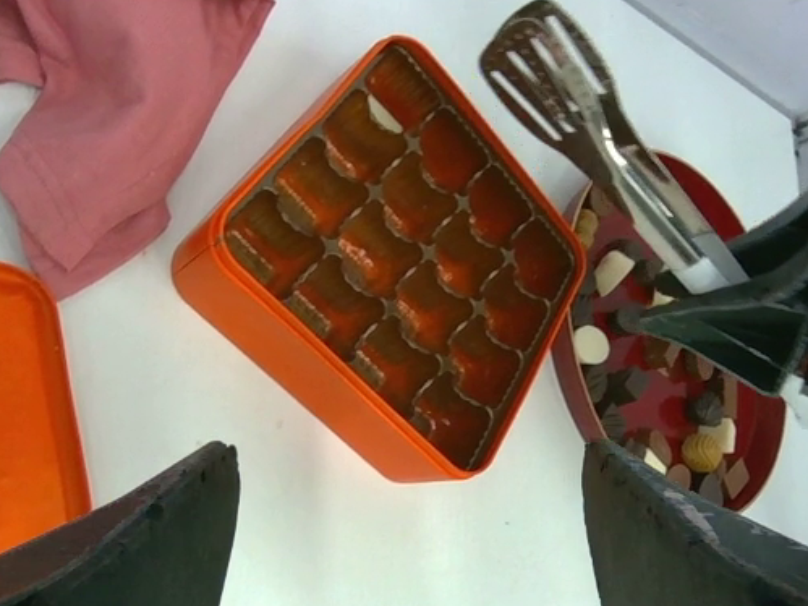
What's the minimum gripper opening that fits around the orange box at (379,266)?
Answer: 0.182 m
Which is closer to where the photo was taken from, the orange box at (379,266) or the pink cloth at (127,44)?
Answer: the pink cloth
